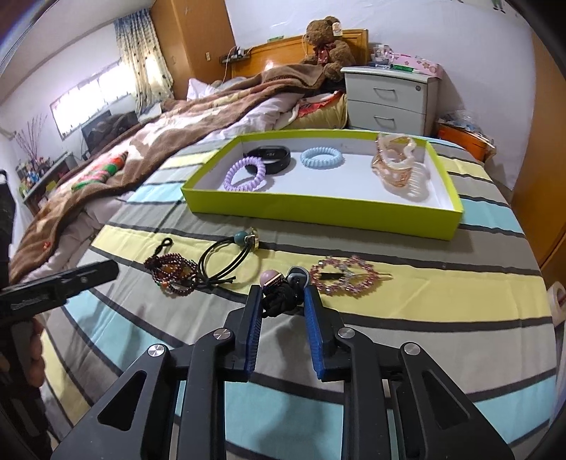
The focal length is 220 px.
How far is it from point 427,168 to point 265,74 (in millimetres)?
1159

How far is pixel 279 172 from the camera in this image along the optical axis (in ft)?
0.849

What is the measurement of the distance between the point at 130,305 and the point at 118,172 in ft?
2.474

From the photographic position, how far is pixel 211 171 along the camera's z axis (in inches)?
10.31

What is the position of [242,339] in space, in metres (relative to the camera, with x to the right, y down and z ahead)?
(-0.014, 0.038, 0.074)

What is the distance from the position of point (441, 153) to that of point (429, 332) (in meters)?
0.280

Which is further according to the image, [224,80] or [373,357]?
[224,80]

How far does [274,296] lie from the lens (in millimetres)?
118

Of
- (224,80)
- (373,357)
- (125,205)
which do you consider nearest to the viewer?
(373,357)

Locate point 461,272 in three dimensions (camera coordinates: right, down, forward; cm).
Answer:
(14.2, 2.8, 12.8)

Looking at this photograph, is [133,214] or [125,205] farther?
[125,205]

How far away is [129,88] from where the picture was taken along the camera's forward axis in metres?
1.621

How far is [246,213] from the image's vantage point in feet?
0.685

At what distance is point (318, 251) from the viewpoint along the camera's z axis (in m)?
0.170

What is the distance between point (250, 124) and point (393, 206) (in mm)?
618

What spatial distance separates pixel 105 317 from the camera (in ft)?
0.504

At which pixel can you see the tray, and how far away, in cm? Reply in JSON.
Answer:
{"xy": [318, 209], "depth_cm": 17.4}

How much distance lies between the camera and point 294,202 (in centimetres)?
17.8
